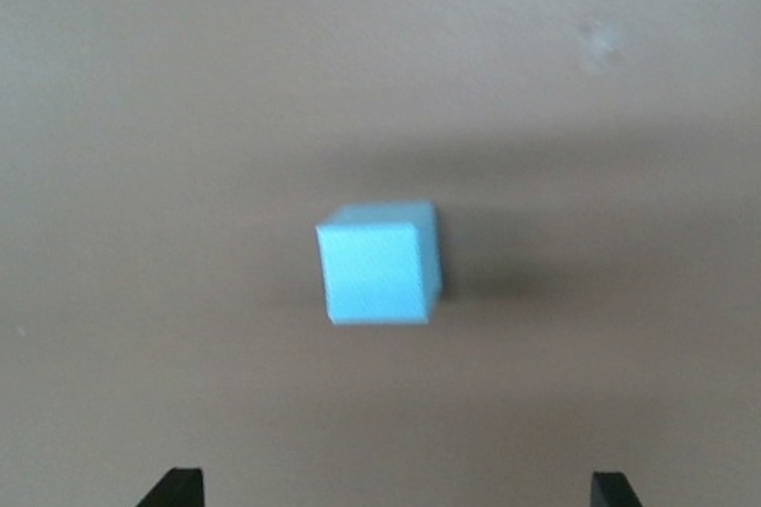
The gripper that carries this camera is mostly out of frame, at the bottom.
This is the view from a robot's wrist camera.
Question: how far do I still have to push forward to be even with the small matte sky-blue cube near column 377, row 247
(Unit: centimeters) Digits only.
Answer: 23.2

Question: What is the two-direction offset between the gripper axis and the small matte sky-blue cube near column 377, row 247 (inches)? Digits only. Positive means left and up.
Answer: [1.1, 1.4]

